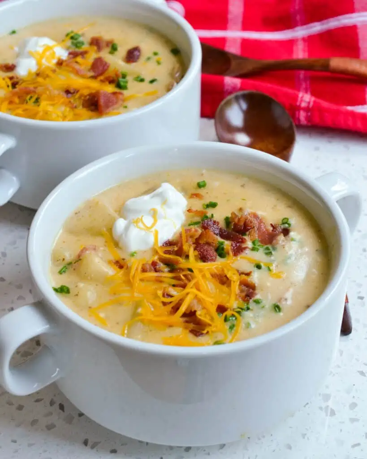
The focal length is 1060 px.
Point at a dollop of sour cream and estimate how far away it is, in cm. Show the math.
Position in the image: (150, 218)
Edge pixels: (117, 242), (183, 196)
Size in the image = sqrt((183 - 117)^2 + (242 - 196)^2) = 80 px
Physical size: about 3.2 cm
Depth = focal length * physical size / size in the image = 1060 * 3.2 / 80 = 42.4 cm
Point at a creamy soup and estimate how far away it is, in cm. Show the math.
Position in the image: (191, 259)
Edge pixels: (51, 263), (326, 256)
Size in the image = sqrt((326 - 51)^2 + (263 - 256)^2) = 275 px
Physical size: about 10.4 cm
Depth = focal length * physical size / size in the image = 1060 * 10.4 / 275 = 40.1 cm
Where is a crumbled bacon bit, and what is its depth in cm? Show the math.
Position in the image: (254, 227)
Edge pixels: (230, 217), (276, 235)
Size in the image = sqrt((276 - 230)^2 + (235 - 217)^2) = 49 px
Physical size: about 1.9 cm
Depth = focal length * physical size / size in the image = 1060 * 1.9 / 49 = 41.1 cm
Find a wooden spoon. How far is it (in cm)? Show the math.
Position in the image: (262, 136)
Edge pixels: (238, 93), (350, 331)
Size in the image = sqrt((350 - 238)^2 + (331 - 93)^2) = 263 px
Physical size: about 12.8 cm
Depth = focal length * physical size / size in the image = 1060 * 12.8 / 263 = 51.6 cm
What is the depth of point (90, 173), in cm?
42.9
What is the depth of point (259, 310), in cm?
37.9
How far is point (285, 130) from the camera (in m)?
0.513
